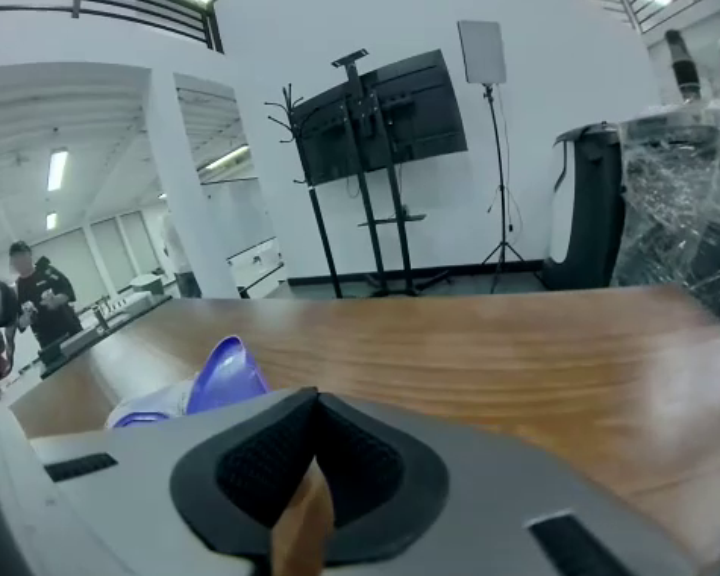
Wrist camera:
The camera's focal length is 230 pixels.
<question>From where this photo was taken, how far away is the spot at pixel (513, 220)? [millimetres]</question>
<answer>About 1592 millimetres</answer>
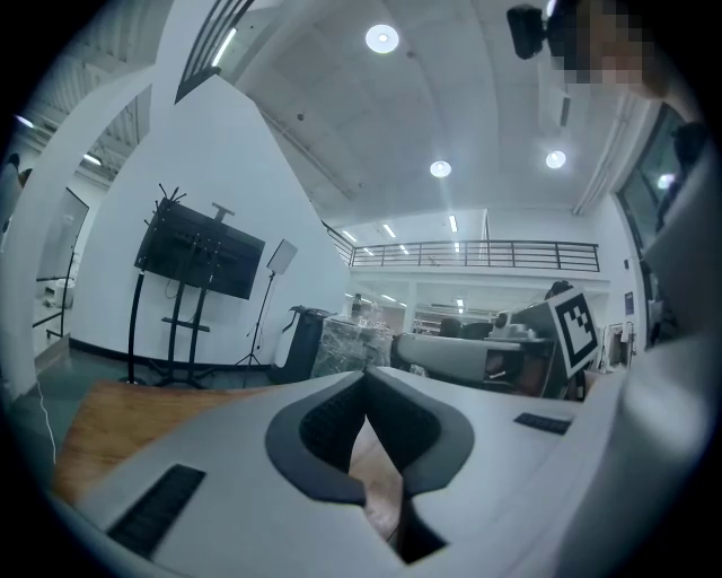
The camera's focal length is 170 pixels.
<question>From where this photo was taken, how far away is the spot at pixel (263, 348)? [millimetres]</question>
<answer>About 2065 millimetres</answer>
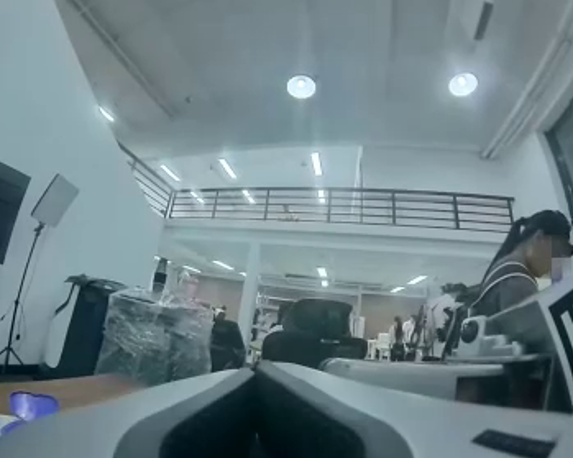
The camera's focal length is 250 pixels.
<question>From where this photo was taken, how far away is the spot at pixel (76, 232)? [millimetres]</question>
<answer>About 1940 millimetres</answer>
